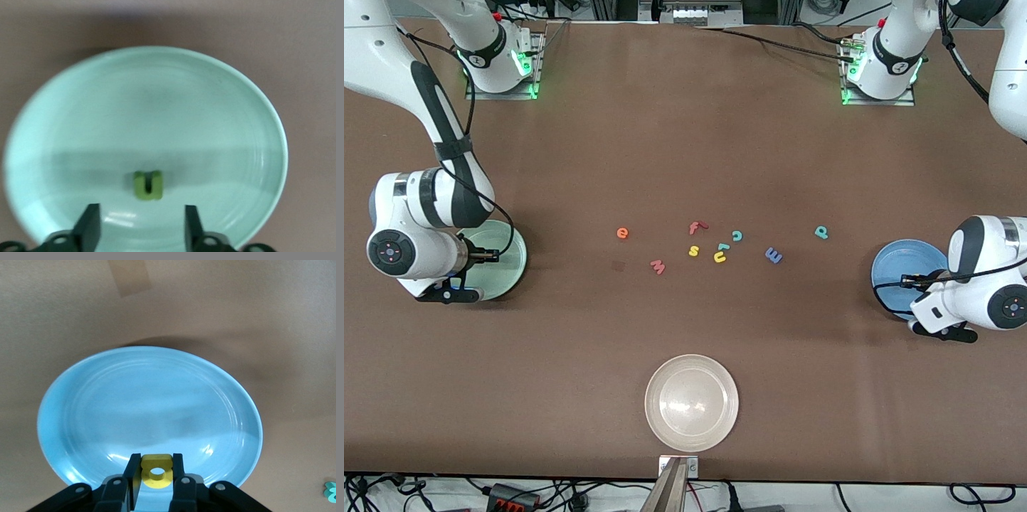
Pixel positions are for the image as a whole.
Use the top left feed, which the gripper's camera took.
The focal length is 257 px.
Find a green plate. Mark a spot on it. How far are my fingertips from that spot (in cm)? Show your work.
Where the fingertips would meet: at (143, 218), depth ≈ 16.4 cm
Green plate: at (66, 118), depth ≈ 17.6 cm
Forward = object depth - fingertip depth = 17.6 - 16.4 = 1.2 cm
Right of the fingertips ≈ -5.4 cm
Down from the fingertips ≈ -6.4 cm
Distance = sqrt(forward^2 + right^2 + down^2) = sqrt(1.2^2 + (-5.4)^2 + (-6.4)^2) = 8.5 cm
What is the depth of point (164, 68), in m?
0.166
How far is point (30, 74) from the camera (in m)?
0.168
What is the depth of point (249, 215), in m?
0.210
